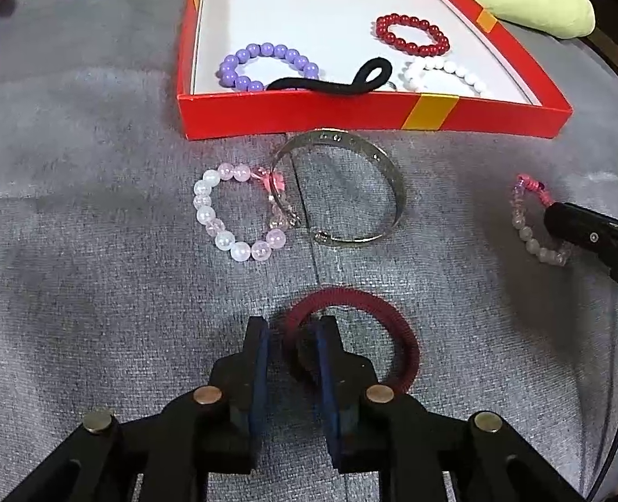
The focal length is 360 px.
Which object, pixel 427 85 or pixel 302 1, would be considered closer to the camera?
pixel 427 85

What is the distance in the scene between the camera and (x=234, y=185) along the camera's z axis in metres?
0.157

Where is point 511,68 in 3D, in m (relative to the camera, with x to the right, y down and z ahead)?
(0.179, -0.155, 0.244)

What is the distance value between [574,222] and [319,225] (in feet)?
0.443

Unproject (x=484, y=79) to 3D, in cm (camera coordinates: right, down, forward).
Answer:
(13.9, -13.0, 23.0)

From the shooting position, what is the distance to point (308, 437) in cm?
11.3

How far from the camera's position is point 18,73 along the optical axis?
18.0 cm

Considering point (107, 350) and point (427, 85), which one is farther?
point (427, 85)

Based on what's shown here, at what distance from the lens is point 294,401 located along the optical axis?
118 mm

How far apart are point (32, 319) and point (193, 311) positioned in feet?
0.230

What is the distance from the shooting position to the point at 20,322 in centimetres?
10.8

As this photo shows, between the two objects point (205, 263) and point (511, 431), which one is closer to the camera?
point (511, 431)

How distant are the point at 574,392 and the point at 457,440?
0.121 m

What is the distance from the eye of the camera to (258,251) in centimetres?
13.9

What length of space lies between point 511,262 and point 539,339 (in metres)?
0.041

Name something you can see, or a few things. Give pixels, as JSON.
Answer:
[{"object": "pale pink bead bracelet", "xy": [230, 215]}, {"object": "dark red bangle", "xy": [396, 331]}, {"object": "red bracelet", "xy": [411, 33]}, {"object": "black hair tie", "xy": [341, 89]}, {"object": "white bracelet", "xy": [445, 75]}, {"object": "purple bracelet", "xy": [268, 60]}]

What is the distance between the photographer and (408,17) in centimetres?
24.3

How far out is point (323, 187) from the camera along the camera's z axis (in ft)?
0.527
